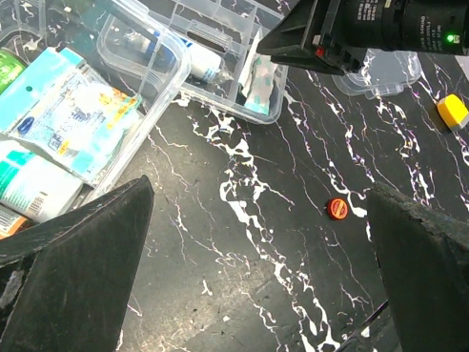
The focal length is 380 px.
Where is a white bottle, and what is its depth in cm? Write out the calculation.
Pixel: (30, 185)
Opposite edges: (0, 201), (26, 150)
Span in pixels = sqrt((26 - 0)^2 + (201 - 150)^2) = 57 px
True span ≈ 4.1 cm
Depth = focal length * true span / span in pixels = 380 * 4.1 / 57 = 27.3 cm
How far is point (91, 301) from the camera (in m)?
0.097
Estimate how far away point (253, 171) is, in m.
0.418
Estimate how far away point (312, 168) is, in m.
0.456
